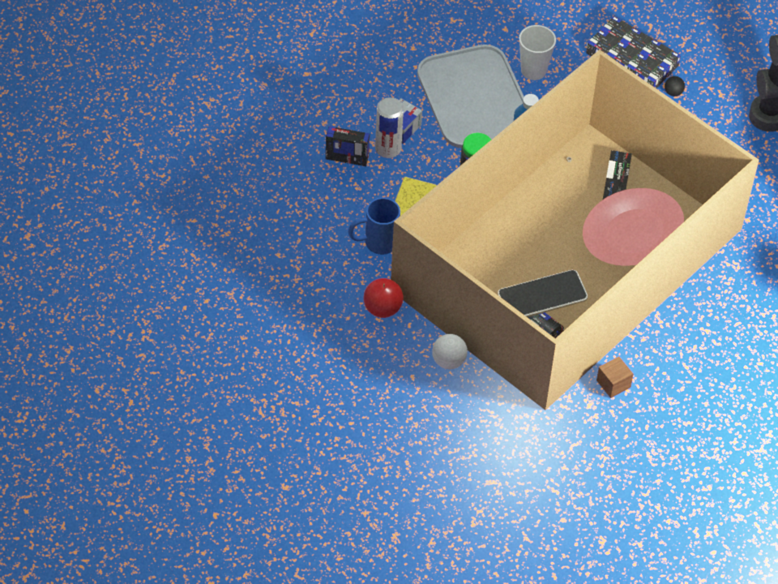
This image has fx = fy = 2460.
What's the camera depth reading for the cup at x=536, y=51?
5.11 m
How far does the ball at x=674, y=86 sit from pixel x=598, y=309?
0.74 m
At what distance from the camera does pixel x=591, y=256 appear?
4.84 m
